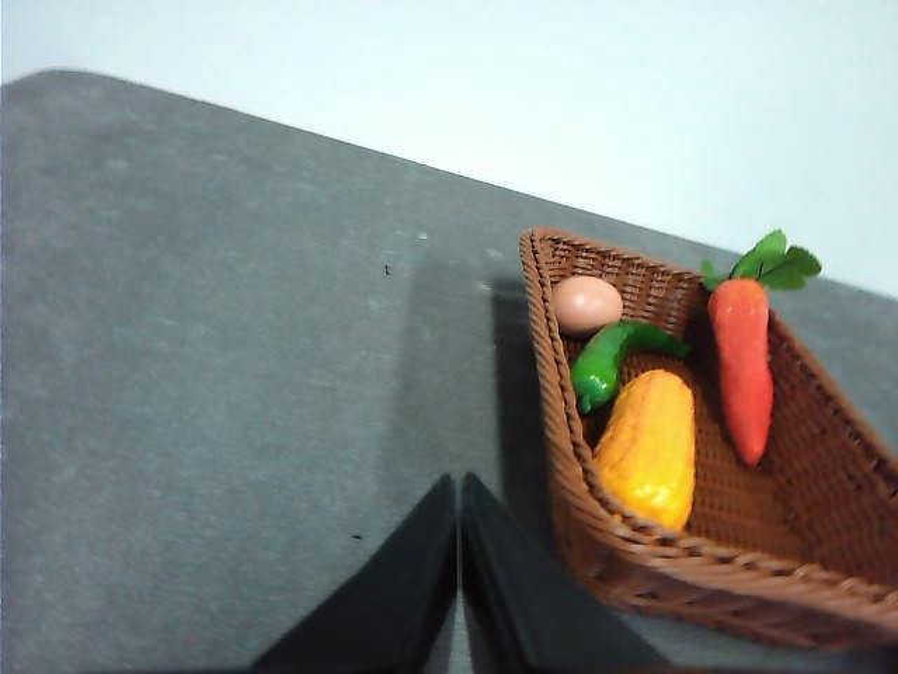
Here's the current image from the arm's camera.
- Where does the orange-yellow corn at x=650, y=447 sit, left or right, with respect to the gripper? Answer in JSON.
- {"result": "right"}
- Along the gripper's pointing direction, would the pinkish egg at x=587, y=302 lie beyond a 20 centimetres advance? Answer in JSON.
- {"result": true}
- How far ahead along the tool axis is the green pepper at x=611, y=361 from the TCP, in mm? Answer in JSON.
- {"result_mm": 241}
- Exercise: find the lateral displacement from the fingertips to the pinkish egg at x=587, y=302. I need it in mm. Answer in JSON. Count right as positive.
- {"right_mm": 85}
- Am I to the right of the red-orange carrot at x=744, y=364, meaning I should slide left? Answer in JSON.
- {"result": false}
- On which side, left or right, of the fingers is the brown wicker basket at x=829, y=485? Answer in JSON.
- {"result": "right"}
